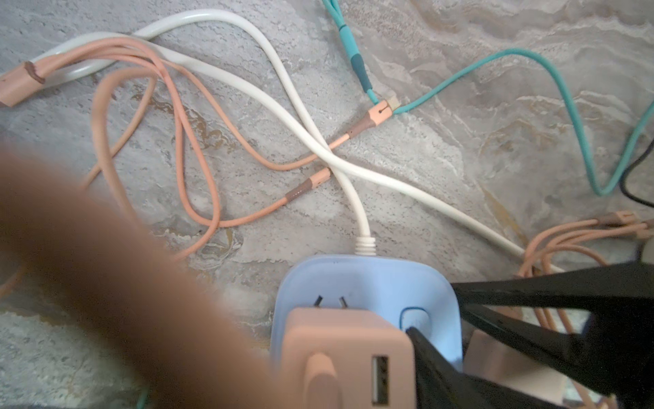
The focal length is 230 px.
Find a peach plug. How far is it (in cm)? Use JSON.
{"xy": [348, 357], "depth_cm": 6.7}
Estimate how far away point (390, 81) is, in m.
0.17
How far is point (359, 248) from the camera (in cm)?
13.0
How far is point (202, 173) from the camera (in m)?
0.14
